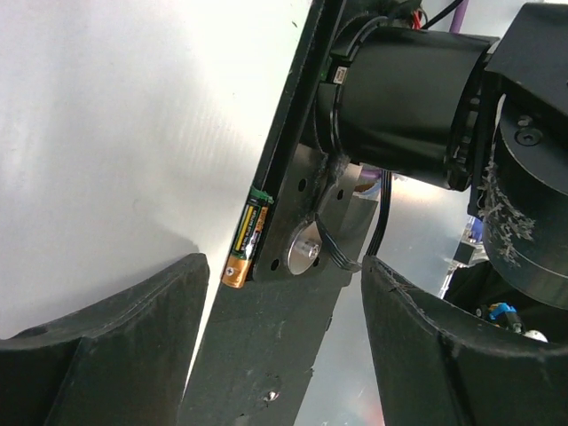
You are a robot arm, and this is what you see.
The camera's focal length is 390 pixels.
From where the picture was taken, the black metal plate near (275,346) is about 0.229m away.
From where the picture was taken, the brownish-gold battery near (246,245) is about 0.167m away.
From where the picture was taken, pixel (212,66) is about 0.126m away.
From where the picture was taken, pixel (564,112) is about 0.096m away.
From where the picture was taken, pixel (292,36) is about 0.150m away.
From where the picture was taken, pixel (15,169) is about 0.093m away.
